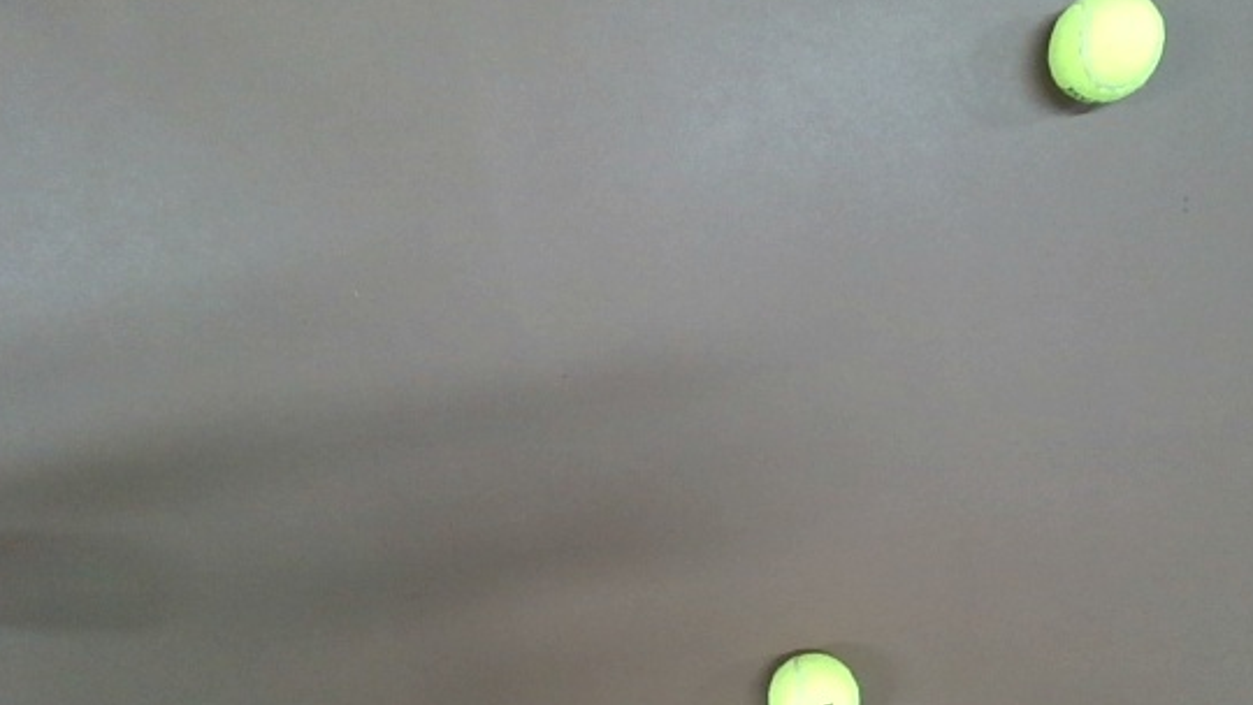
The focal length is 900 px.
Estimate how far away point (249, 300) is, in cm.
61.8
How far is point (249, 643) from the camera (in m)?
0.691
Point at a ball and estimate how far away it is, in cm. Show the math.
Pixel: (1105, 47)
Endpoints: (1049, 45), (1163, 45)
Span in pixels = 1163 - 1049 = 114 px
Actual span ~ 6.7 cm
Depth = focal length * actual span / span in pixels = 900 * 6.7 / 114 = 52.9 cm
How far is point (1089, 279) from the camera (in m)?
0.625
